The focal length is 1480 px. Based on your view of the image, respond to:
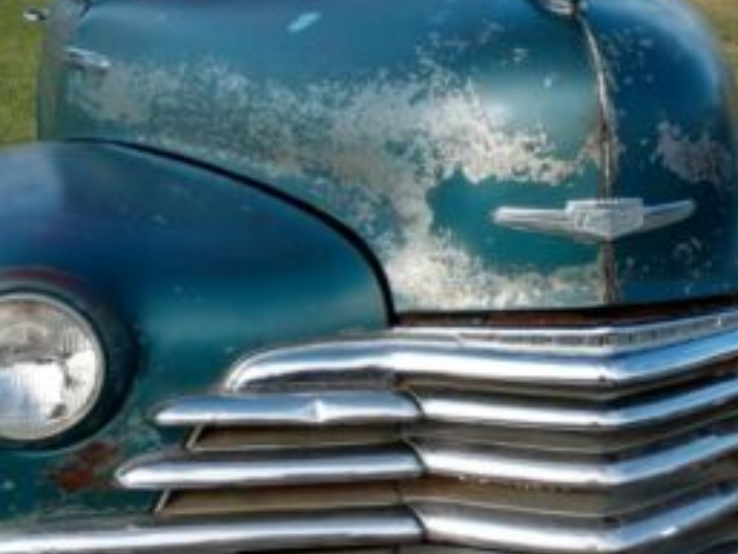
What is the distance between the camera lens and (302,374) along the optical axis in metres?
2.10

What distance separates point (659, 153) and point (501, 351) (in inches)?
17.9

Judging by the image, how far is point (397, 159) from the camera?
2.34 metres

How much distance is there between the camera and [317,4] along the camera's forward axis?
274 cm

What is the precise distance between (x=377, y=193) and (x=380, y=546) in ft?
1.82

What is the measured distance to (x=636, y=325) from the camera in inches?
86.0

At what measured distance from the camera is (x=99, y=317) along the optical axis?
208cm

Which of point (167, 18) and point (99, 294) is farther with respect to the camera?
point (167, 18)

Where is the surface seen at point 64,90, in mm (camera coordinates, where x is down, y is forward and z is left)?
(-404, 3260, 656)

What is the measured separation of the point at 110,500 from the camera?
7.01 feet

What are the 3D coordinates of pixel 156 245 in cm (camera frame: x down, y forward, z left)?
(-5, 223, 31)

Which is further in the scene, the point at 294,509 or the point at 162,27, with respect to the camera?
the point at 162,27

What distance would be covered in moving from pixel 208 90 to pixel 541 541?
106cm

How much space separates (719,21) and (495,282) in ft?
40.8

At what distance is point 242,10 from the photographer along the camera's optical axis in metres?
2.84

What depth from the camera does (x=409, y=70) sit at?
2.43m

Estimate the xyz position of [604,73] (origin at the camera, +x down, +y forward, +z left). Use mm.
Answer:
(-320, 2312, -370)

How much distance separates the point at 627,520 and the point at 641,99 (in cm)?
67

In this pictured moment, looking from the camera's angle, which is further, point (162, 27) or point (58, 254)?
point (162, 27)

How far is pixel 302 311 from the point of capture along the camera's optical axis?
2.16 metres

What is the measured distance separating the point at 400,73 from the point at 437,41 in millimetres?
86
